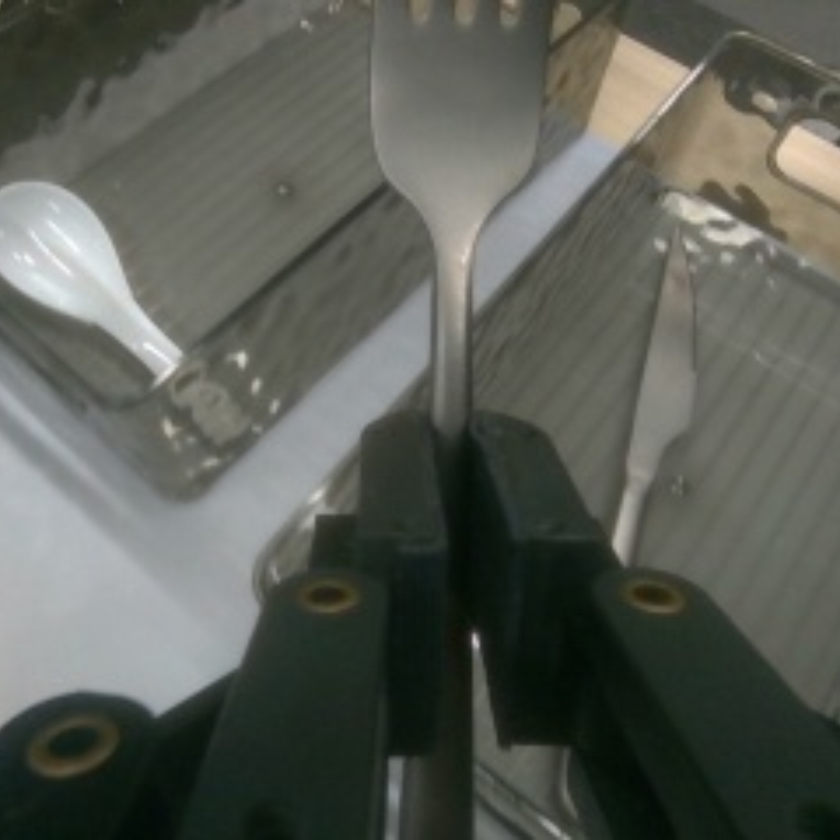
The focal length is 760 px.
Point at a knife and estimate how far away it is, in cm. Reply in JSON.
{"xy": [659, 393], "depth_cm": 28.5}
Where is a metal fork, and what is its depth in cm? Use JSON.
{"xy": [453, 120], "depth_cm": 9.2}
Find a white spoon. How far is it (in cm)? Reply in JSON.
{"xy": [71, 267], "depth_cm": 28.9}
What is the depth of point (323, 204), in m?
0.325
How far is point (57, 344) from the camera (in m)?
0.290
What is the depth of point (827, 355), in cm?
30.0
